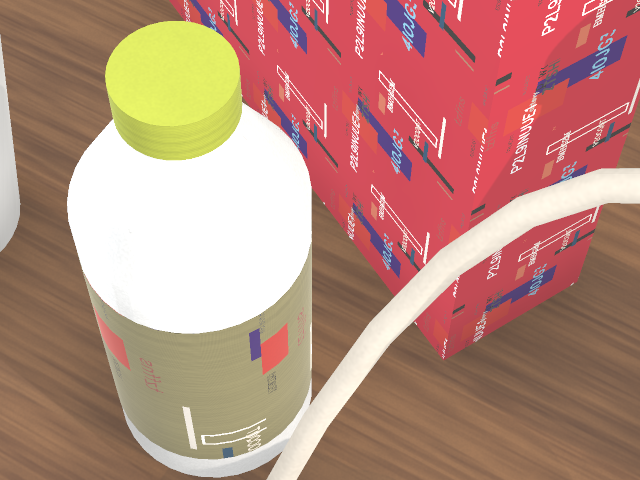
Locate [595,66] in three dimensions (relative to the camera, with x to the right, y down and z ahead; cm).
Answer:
(7.0, -4.4, 34.1)

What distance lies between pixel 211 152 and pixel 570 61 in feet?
0.31

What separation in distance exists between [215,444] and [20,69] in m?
0.18

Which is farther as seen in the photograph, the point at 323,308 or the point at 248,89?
the point at 248,89

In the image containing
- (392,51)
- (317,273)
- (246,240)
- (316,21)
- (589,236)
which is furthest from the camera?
(317,273)

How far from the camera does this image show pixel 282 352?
0.37 meters

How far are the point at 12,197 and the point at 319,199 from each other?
10.7 cm

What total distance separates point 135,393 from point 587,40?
0.529ft

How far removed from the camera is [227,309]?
0.33 meters

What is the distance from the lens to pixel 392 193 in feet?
1.35

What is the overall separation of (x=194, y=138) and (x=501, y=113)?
81mm

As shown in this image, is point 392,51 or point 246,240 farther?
point 392,51

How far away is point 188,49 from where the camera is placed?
302 millimetres

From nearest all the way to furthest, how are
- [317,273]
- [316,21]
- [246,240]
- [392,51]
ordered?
[246,240], [392,51], [316,21], [317,273]

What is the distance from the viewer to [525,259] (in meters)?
0.41

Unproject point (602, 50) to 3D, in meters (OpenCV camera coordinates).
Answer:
(0.071, -0.048, 0.336)

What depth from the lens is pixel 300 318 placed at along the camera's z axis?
36.8 cm

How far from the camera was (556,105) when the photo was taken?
345 millimetres

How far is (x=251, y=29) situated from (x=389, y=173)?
8.4cm

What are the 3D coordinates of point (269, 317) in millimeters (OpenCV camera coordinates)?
(-13, 20, 347)

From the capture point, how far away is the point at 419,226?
405mm

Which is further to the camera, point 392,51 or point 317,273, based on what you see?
point 317,273

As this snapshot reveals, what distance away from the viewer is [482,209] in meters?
0.37
